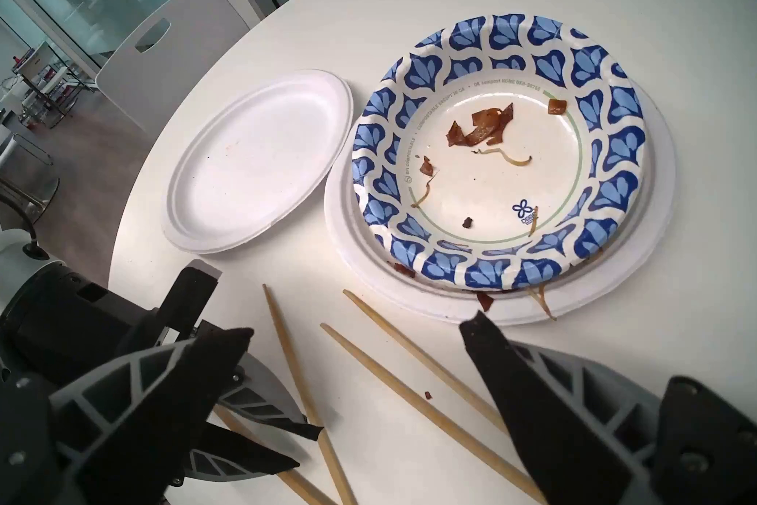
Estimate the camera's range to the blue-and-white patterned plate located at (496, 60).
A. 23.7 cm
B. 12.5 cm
A.
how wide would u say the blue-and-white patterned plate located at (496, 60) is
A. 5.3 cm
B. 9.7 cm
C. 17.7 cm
C.
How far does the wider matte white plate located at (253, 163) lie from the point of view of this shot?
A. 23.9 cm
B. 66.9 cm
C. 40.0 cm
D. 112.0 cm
C.
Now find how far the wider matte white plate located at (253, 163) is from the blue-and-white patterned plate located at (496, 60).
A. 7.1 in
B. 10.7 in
B.
